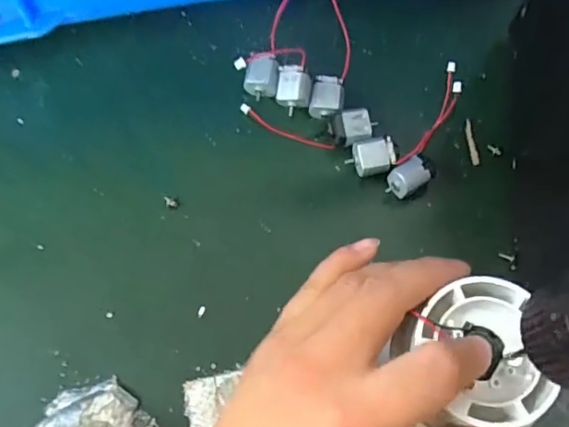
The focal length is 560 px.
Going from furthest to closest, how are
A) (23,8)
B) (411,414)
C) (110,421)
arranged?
1. (23,8)
2. (110,421)
3. (411,414)

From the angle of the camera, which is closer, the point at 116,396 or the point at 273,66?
the point at 116,396

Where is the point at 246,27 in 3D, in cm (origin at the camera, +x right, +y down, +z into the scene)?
(-2.3, -11.4, 34.5)

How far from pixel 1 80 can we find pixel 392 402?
29.2 centimetres

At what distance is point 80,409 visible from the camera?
0.886 feet

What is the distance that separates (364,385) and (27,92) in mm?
265

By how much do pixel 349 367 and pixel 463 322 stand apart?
5.6 cm

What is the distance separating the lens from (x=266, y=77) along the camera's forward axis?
1.054 ft

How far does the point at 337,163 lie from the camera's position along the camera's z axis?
0.32m

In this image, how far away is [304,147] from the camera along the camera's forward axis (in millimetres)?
322

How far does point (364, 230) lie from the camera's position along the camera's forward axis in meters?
0.31

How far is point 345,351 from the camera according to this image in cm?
19.0

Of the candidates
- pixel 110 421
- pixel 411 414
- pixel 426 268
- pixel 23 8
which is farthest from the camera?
pixel 23 8

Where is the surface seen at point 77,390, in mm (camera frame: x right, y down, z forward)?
(-102, 88, 275)

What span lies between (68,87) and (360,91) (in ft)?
0.57

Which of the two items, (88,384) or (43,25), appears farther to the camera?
(43,25)

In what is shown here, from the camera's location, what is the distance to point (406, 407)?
171mm

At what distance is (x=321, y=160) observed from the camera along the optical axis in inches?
12.57

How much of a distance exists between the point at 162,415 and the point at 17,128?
0.18m

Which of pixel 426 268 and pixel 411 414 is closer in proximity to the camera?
pixel 411 414

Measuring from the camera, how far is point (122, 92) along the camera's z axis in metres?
0.33

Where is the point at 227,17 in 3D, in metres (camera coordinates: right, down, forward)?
(-0.035, -0.121, 0.347)

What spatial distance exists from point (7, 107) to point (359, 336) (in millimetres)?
252
